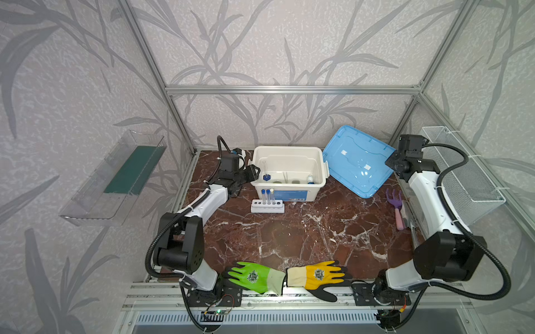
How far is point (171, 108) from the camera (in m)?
1.02
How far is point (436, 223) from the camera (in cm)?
46.0
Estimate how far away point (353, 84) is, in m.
0.98
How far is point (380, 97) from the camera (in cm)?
103.4
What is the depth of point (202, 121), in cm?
113.3
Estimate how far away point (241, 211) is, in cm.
99.0
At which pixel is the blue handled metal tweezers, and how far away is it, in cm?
(280, 235), 90.8 cm
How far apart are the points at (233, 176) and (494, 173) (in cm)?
85.2
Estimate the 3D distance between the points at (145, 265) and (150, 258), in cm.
1.5
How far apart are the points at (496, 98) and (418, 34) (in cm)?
37.7
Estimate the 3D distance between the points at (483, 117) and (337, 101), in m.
0.56
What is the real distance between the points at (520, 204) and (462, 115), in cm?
36.6
